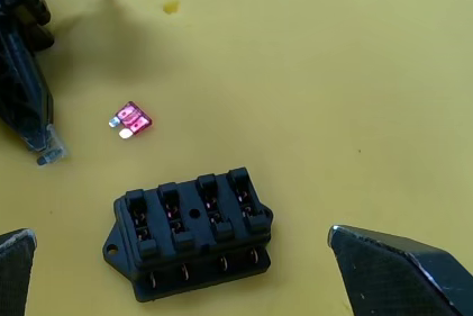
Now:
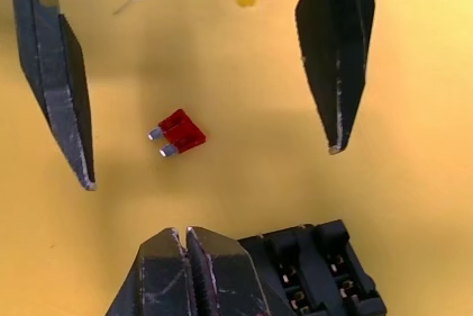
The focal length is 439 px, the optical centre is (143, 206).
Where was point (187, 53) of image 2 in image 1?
[130, 56]
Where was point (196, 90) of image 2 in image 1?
[140, 85]
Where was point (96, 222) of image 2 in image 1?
[80, 192]
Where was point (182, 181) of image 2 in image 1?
[139, 155]
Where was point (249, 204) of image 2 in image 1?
[190, 166]
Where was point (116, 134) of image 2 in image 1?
[84, 125]
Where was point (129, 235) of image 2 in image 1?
[106, 198]
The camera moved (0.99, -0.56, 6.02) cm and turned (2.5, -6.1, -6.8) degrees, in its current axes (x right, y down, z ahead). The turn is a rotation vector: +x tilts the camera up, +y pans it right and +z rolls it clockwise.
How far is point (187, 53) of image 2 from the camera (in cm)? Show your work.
In image 1: (130, 56)
Lens distortion: small
Without the rotation = (130, 56) rotated by (-2.5, 6.1, 6.8) degrees = (193, 79)
Disparity in y = 79 − 53 = 26 px
Pixels from centre = 79 − 206 = -127 px
Depth = (focal length × move down − pixels from centre × move ahead) / disparity = (439 × (-0.56) − (-127) × 6.02) / 26 = (-245.84 − (-764.54)) / 26 = 518.7 / 26 = 20.0 cm
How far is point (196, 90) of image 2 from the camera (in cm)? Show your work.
In image 1: (140, 85)
Lens distortion: small
Without the rotation = (140, 85) rotated by (-2.5, 6.1, 6.8) degrees = (200, 108)
Disparity in y = 108 − 90 = 18 px
Pixels from centre = 108 − 206 = -98 px
Depth = (focal length × move down − pixels from centre × move ahead) / disparity = (439 × (-0.56) − (-98) × 6.02) / 18 = (-245.84 − (-589.96)) / 18 = 344.12 / 18 = 19.1 cm
